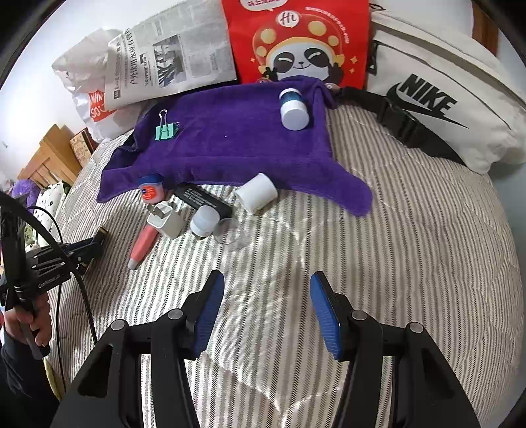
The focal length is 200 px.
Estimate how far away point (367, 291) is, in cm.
14.7
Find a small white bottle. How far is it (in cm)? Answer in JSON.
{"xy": [205, 220], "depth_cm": 17.5}
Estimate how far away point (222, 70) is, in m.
0.280
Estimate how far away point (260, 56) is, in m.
0.254
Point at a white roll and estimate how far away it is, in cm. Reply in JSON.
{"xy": [257, 193], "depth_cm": 18.1}
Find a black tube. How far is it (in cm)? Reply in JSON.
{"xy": [202, 197], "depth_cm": 20.7}
